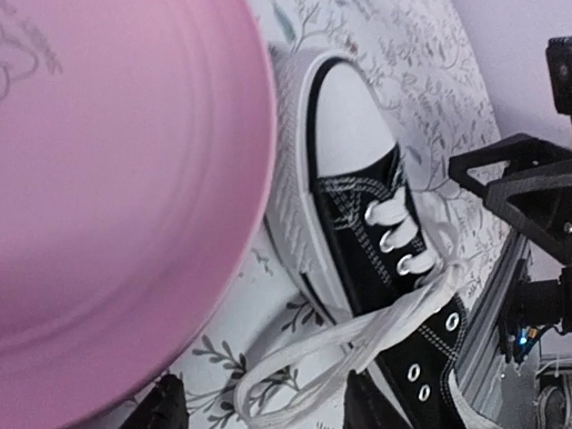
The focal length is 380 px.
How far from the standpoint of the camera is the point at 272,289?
0.154 m

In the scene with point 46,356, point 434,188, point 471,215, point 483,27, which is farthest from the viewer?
point 483,27

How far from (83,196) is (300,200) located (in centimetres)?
7.5

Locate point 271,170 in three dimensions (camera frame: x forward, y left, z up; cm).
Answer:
(12.1, 0.5, 1.4)

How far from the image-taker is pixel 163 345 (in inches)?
3.48

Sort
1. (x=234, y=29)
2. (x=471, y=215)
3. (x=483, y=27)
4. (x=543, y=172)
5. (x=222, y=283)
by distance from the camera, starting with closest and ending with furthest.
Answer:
(x=222, y=283) < (x=234, y=29) < (x=543, y=172) < (x=471, y=215) < (x=483, y=27)

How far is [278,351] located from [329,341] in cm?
2.1

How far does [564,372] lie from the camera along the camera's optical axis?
1.907ft

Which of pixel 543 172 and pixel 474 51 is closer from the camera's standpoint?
pixel 543 172

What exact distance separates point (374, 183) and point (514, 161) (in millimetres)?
173

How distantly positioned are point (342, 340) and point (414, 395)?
0.061 metres

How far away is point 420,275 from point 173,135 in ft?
0.402

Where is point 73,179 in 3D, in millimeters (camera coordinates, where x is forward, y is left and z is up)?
(98, 62, 10)

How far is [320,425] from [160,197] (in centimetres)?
12.7

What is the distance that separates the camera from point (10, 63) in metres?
0.086

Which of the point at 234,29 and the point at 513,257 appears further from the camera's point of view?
the point at 513,257

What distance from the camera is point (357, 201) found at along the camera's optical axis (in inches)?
5.54

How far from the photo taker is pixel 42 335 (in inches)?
3.19

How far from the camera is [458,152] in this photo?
358 millimetres

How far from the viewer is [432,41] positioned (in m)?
0.381

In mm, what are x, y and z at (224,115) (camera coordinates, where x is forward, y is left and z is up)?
(131, 22, 36)

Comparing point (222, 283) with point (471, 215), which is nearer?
point (222, 283)

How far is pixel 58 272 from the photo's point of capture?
0.297 ft
